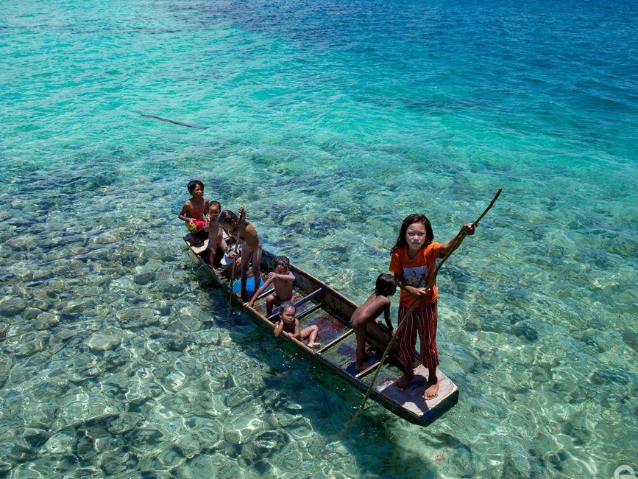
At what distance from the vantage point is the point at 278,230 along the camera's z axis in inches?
558

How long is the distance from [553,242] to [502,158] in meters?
6.85

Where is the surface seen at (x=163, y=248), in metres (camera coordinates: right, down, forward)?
(-4.10, 0.24, 13.21)

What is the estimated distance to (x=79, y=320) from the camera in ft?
34.5

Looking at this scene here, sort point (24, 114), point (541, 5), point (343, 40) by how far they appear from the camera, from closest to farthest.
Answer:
point (24, 114)
point (343, 40)
point (541, 5)

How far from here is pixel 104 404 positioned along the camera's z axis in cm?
857

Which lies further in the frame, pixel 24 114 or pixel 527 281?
pixel 24 114

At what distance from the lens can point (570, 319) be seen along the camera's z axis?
415 inches

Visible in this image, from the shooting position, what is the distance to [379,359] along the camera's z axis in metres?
8.65

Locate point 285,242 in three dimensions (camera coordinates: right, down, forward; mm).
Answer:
(-897, 85, 13550)

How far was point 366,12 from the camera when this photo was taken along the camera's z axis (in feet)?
217

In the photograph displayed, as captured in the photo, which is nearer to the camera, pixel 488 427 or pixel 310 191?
pixel 488 427

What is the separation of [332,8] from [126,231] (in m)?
66.9

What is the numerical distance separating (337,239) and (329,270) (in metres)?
1.53

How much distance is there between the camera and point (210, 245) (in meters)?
11.7

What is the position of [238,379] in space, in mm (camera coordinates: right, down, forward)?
(-1473, 2541, 9138)

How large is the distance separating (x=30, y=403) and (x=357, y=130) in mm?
17200

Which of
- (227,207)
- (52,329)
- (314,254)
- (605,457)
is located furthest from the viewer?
(227,207)

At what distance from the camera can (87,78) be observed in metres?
31.9

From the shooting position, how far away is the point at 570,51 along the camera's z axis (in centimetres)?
3907

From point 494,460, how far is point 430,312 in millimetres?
2573

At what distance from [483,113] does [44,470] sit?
916 inches
